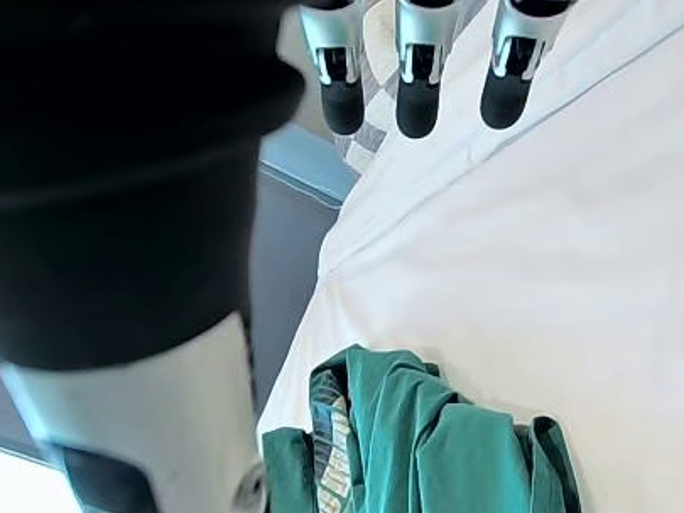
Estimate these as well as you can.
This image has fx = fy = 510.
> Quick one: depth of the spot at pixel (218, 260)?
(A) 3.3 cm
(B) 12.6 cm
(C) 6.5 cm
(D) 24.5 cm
(C) 6.5 cm
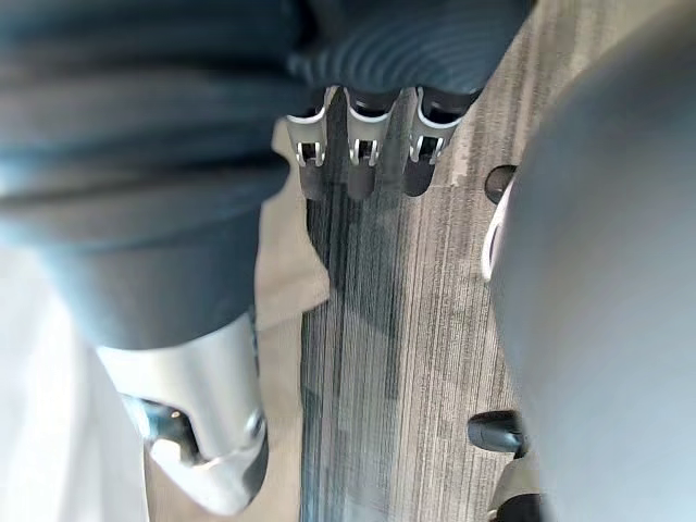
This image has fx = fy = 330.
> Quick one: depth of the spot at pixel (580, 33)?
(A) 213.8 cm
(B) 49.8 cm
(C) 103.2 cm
(B) 49.8 cm
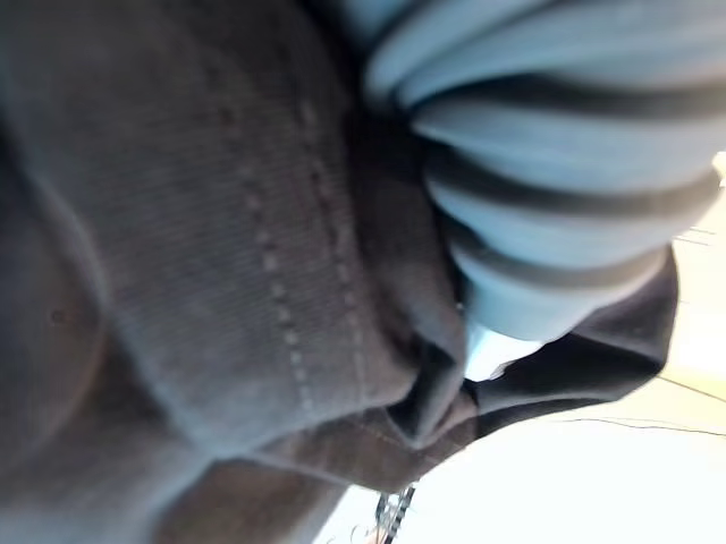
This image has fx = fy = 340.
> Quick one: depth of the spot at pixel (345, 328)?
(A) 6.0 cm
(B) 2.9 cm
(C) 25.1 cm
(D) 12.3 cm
(A) 6.0 cm
